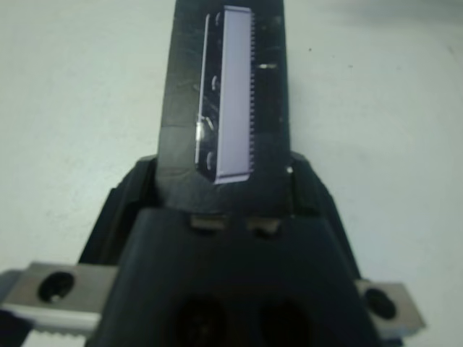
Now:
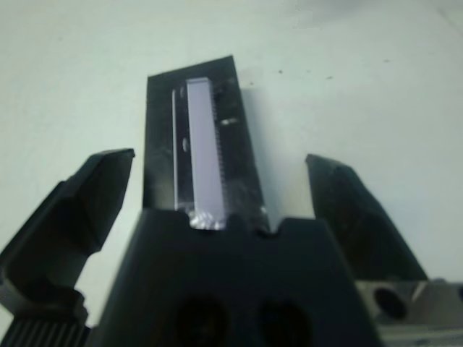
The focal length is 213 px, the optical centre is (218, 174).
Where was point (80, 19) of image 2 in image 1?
out of view
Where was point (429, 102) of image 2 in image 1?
[424, 104]
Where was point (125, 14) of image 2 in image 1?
out of view
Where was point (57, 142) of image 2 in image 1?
[71, 42]
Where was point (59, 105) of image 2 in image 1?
[83, 13]
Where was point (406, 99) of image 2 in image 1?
[406, 97]
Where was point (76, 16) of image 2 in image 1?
out of view
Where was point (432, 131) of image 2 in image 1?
[422, 126]
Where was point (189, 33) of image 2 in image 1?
out of view
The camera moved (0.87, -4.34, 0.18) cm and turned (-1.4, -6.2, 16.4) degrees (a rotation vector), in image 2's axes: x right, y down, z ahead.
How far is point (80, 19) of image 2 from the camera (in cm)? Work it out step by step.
Match in image 1: out of view, so can't triangulate
Depth ≈ 22.0 cm
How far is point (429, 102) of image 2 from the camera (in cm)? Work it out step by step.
Match in image 1: (424, 104)
Lens distortion: too large to triangulate
Depth ≈ 11.3 cm
